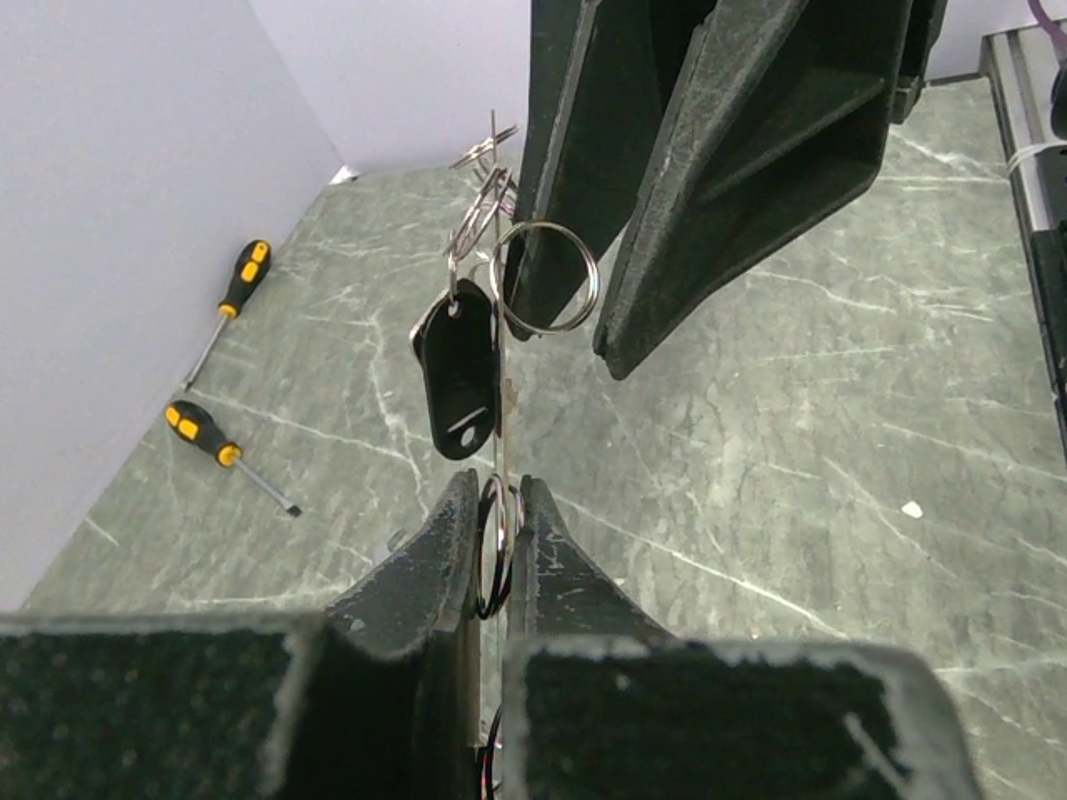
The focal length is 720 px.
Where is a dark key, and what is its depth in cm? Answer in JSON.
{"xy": [455, 332], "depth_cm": 14.9}
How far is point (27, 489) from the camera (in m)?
0.57
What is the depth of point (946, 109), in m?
0.58
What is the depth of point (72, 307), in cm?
60.6
